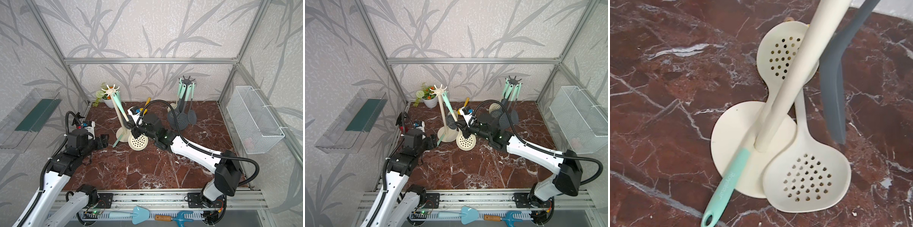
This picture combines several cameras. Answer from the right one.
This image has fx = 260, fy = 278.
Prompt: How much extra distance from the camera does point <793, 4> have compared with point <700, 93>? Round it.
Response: approximately 0.15 metres

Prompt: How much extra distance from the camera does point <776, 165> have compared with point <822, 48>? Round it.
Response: approximately 0.14 metres

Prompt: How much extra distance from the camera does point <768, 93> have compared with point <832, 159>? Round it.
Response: approximately 0.08 metres

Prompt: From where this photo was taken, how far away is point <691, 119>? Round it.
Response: approximately 0.36 metres

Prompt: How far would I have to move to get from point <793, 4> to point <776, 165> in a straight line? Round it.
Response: approximately 0.33 metres

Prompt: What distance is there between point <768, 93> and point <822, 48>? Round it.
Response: approximately 0.20 metres

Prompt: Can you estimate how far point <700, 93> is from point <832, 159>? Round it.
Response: approximately 0.21 metres

